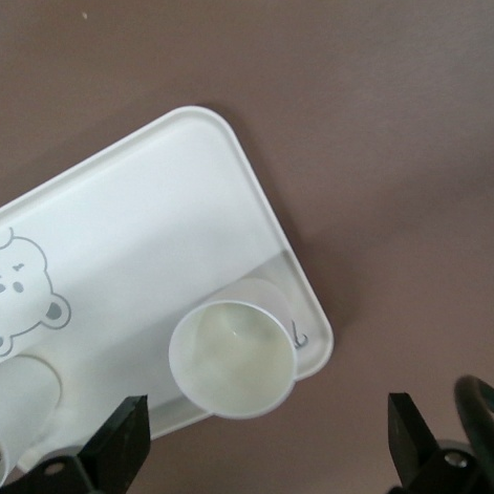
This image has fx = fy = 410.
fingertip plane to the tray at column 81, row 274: 16.2 cm.
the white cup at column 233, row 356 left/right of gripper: Left.
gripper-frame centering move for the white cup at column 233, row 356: Left by 3.6 cm, down by 4.0 cm.
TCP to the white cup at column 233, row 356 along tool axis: 15.2 cm.
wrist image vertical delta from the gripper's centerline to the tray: Up by 2.4 cm.
